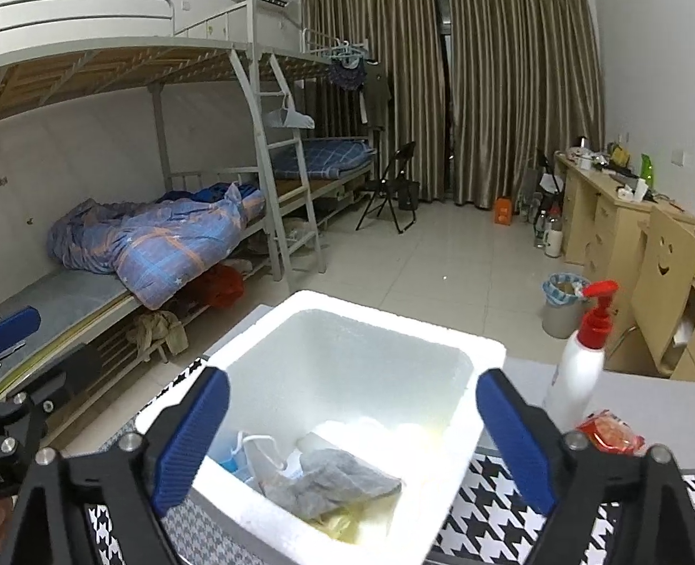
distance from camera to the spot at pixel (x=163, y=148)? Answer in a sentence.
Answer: The spot at pixel (x=163, y=148) appears at a camera distance of 2.16 metres.
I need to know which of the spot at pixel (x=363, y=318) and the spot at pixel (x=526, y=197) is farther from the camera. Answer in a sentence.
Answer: Of the spot at pixel (x=363, y=318) and the spot at pixel (x=526, y=197), the one farther from the camera is the spot at pixel (x=526, y=197).
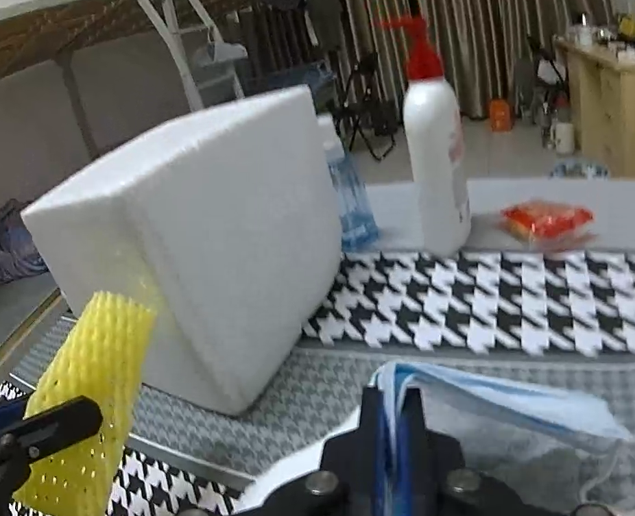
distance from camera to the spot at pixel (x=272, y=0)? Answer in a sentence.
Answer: The spot at pixel (x=272, y=0) appears at a camera distance of 2.61 metres.
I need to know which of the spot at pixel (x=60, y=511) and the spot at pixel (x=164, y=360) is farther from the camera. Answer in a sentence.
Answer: Of the spot at pixel (x=60, y=511) and the spot at pixel (x=164, y=360), the one farther from the camera is the spot at pixel (x=164, y=360).
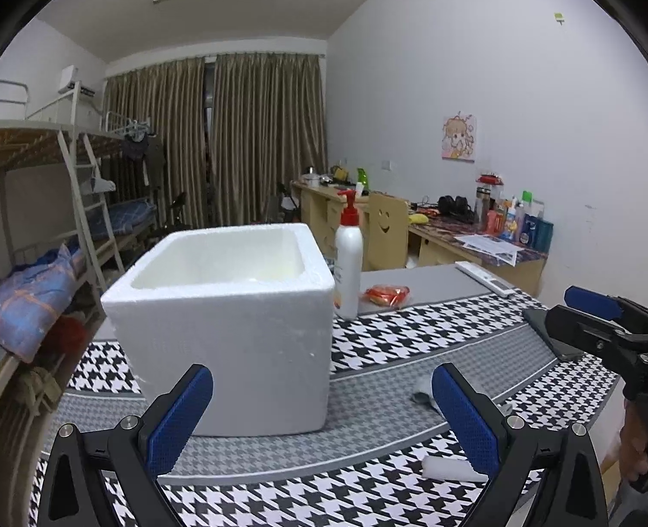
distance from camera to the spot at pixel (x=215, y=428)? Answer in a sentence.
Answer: The spot at pixel (x=215, y=428) appears at a camera distance of 0.20 metres.
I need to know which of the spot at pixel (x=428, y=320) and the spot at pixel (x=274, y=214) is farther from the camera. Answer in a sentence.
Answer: Of the spot at pixel (x=428, y=320) and the spot at pixel (x=274, y=214), the one farther from the camera is the spot at pixel (x=274, y=214).
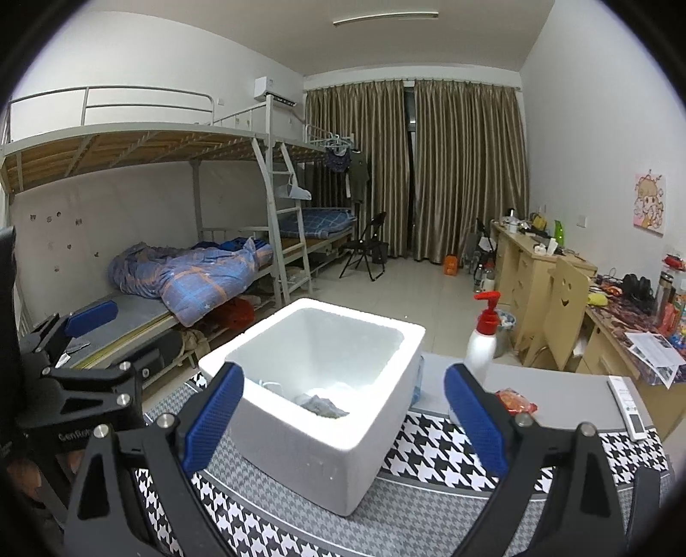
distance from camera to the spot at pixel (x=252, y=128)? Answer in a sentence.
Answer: The spot at pixel (x=252, y=128) appears at a camera distance of 2.68 metres.
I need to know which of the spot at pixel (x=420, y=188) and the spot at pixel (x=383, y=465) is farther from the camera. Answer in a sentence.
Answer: Of the spot at pixel (x=420, y=188) and the spot at pixel (x=383, y=465), the one farther from the camera is the spot at pixel (x=420, y=188).
